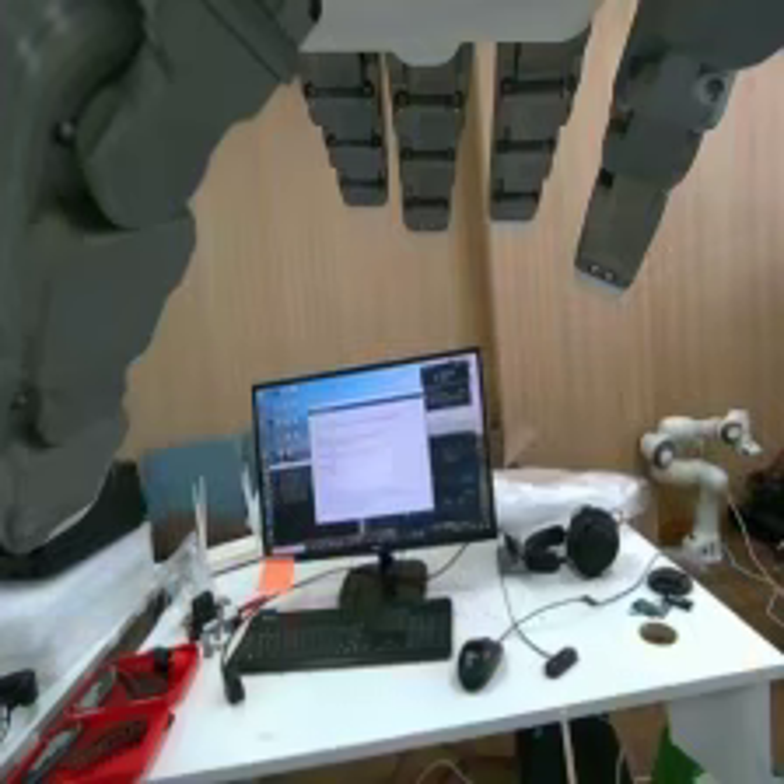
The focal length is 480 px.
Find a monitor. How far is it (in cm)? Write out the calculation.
Location: (397, 456)
Endpoints: (260, 468), (487, 445)
Size in the image = √((487 − 260)² + (468 − 445)²) = 228 px
True size ≈ 52.7 cm
Distance = focal length × true size / size in the image = 480 × 52.7 / 228 = 110.9 cm
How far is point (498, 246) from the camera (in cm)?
249.2
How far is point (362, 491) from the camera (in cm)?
110.0
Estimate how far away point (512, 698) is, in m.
0.76
